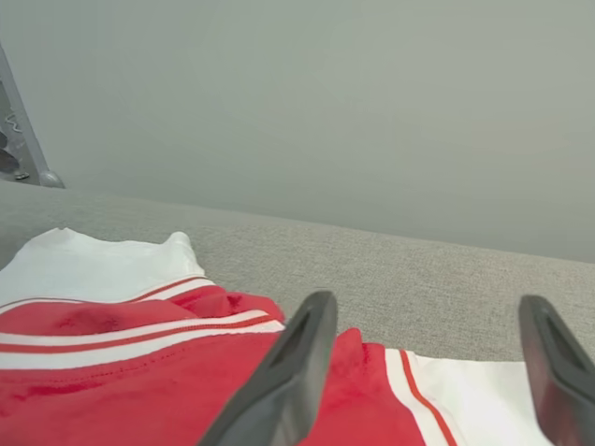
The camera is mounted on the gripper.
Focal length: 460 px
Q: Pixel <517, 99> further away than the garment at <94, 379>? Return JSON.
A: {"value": true}
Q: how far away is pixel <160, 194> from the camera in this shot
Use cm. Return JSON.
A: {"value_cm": 78.7}
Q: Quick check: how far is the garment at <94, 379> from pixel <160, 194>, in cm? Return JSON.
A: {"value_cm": 61.0}
